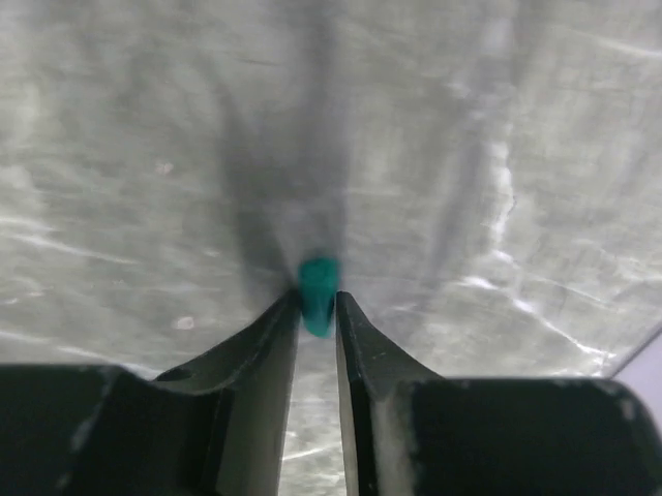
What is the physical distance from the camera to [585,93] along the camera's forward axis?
119 millimetres

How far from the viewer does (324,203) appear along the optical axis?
124 millimetres

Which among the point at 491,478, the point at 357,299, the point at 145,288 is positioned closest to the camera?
the point at 491,478

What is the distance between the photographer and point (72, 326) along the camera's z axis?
0.437 feet

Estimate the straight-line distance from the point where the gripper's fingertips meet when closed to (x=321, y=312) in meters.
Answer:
0.006

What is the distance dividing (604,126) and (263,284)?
0.124m

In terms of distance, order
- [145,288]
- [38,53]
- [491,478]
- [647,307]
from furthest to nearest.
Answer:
[647,307]
[145,288]
[38,53]
[491,478]

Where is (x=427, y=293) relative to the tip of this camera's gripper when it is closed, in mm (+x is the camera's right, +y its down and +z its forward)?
(47, 0, 19)

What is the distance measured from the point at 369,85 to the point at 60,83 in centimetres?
7.0

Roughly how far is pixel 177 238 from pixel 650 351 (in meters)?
0.321

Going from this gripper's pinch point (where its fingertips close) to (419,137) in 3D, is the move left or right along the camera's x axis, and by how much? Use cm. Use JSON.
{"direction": "right", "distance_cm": 3.2}

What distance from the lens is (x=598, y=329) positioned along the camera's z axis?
23.4 centimetres

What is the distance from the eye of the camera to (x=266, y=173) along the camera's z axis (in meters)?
0.112

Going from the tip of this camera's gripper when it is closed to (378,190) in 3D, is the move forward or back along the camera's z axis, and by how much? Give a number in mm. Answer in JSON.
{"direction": "back", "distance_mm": 24}

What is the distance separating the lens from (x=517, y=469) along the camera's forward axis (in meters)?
0.029

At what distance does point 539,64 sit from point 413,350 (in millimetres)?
135

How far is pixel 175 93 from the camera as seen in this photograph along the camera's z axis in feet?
0.302

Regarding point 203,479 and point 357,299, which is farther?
point 357,299

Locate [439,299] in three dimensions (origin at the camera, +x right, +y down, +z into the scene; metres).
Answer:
(0.047, 0.021, 0.173)

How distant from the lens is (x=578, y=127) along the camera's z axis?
0.127 m

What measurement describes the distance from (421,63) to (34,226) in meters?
0.109

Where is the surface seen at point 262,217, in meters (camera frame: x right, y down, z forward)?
(-0.020, -0.010, 0.122)

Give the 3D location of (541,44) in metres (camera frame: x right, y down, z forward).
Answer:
(0.056, -0.054, 0.105)

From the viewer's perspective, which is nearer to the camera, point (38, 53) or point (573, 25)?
point (38, 53)

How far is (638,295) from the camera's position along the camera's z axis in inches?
8.51

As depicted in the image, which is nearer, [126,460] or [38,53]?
[126,460]

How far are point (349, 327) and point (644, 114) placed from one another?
4.68 inches
